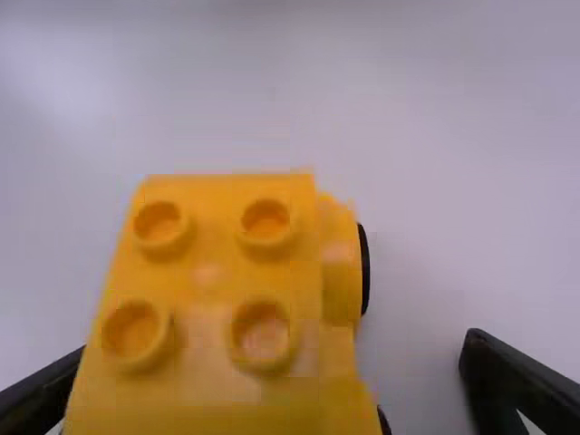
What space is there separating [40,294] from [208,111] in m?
0.099

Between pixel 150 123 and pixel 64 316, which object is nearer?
pixel 64 316

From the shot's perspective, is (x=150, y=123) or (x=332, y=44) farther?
(x=332, y=44)

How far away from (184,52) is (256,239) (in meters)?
0.170

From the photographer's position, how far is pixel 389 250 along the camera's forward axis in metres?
0.119

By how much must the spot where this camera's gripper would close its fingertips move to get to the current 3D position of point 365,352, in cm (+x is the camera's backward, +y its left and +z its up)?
(-0.6, -2.1, -0.3)

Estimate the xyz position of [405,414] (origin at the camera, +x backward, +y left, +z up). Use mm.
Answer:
(-92, -30, -50)

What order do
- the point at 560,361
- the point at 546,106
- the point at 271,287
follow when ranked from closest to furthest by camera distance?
the point at 271,287
the point at 560,361
the point at 546,106

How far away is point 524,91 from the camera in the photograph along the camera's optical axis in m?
0.164

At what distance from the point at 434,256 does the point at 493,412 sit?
4.9 centimetres

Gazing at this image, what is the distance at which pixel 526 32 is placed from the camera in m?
0.192

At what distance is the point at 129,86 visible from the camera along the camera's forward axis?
175 mm

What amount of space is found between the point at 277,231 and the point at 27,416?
0.179 feet

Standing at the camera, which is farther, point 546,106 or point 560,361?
point 546,106

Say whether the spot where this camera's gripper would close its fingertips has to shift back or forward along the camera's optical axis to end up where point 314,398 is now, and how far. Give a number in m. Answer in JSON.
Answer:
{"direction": "back", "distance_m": 0.043}

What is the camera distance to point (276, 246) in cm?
6.0

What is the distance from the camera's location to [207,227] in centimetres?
6.5

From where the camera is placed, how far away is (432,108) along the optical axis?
0.159m

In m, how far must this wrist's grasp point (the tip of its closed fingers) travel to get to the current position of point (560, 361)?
0.074

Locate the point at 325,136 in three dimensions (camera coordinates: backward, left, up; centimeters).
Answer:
(-15.1, -1.5, 3.6)

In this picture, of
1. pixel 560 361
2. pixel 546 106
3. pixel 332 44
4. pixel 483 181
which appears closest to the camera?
pixel 560 361

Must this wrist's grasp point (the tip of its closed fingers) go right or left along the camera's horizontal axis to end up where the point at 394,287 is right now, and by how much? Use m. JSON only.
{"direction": "right", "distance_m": 0.032}

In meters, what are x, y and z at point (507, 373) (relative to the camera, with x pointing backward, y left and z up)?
(-0.075, -0.046, -0.032)

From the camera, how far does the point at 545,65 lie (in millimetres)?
175

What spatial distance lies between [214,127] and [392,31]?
4.64 inches

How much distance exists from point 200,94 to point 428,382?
15.1 cm

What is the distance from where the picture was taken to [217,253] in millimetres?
62
